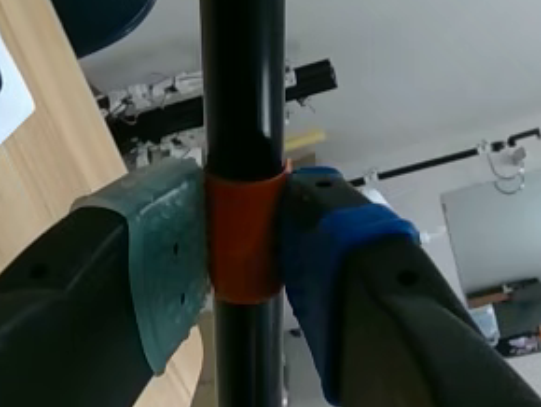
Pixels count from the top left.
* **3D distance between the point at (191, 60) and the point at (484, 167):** 1.2 m
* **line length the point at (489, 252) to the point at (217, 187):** 2.6 m
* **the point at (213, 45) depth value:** 0.1 m
